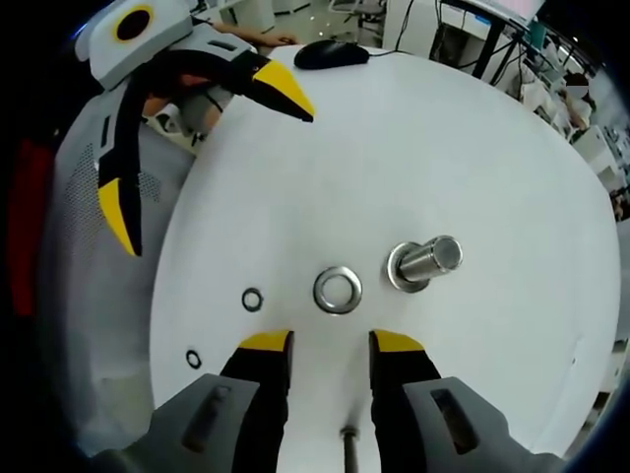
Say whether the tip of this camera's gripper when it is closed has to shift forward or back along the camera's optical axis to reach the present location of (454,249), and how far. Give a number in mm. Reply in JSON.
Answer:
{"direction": "back", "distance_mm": 43}

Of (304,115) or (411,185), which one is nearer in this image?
(304,115)

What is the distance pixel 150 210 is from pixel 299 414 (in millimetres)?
248

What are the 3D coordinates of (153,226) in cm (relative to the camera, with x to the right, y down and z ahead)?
(-18.8, -1.6, 17.6)

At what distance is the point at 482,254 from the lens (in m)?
0.144

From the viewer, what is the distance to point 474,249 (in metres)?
0.146

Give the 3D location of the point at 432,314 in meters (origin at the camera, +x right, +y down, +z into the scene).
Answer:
(0.084, 0.056, 0.137)

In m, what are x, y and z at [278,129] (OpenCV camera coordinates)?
(-0.046, -0.115, 0.191)

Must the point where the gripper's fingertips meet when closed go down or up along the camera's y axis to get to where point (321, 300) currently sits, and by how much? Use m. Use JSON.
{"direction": "up", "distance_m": 0.019}

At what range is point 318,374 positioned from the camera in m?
0.132

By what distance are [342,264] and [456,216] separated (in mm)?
109

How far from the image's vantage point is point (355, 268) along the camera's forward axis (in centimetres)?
15.1

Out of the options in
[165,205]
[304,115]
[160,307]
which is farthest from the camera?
[165,205]

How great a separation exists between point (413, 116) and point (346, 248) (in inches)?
6.64

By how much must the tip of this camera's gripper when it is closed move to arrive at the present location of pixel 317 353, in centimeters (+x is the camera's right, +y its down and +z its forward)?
(-0.8, 2.0, 1.1)

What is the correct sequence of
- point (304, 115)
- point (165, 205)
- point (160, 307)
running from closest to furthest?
point (304, 115)
point (160, 307)
point (165, 205)

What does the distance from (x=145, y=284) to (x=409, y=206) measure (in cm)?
28.5

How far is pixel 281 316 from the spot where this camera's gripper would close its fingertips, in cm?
4.0

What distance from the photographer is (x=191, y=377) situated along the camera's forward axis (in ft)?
0.437

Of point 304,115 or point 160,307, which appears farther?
point 160,307

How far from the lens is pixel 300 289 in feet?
0.490

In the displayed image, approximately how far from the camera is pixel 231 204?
0.172 meters

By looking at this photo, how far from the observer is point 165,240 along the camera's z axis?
6.67 inches

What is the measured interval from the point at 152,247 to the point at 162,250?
0.029 m

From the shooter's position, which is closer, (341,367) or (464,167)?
(341,367)

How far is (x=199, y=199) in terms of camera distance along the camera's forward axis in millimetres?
177

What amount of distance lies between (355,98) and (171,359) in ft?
1.113
